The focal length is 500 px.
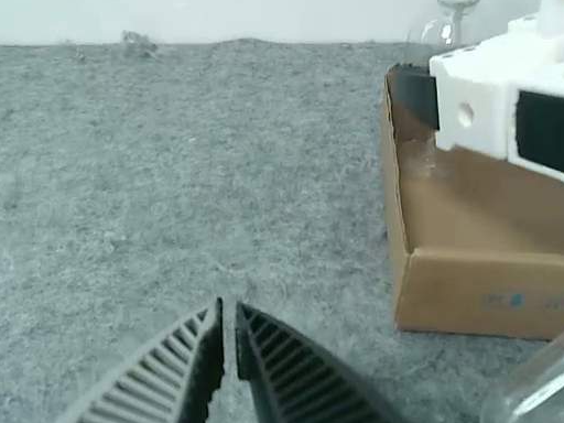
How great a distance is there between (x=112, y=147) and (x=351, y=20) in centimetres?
28.7

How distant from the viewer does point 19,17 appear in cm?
58.1

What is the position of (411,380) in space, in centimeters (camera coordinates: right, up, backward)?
(6.6, -8.6, -25.1)

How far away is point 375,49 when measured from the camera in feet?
1.622

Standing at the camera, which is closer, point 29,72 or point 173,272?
point 173,272

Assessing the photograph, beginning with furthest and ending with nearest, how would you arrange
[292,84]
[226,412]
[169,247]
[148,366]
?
[292,84], [169,247], [226,412], [148,366]

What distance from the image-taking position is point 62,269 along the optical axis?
12.79 inches

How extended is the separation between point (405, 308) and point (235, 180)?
172mm

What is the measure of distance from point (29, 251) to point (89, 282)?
5.8cm

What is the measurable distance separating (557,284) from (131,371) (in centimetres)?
19.8

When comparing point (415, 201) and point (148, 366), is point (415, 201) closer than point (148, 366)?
No

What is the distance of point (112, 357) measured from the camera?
271 mm

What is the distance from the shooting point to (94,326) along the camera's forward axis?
0.289 meters

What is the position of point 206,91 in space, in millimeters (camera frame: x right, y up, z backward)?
(-70, 110, -461)

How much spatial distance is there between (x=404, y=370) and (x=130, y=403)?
194 millimetres

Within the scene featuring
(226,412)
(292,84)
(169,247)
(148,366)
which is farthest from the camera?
(292,84)

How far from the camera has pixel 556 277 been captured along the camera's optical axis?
0.725 feet

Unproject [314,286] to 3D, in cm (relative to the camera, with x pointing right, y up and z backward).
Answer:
(2.0, -4.6, -29.9)

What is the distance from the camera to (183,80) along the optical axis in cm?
47.8

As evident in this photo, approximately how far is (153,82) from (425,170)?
10.79 inches

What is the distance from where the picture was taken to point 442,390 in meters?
0.246

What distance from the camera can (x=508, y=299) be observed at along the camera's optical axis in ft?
0.773
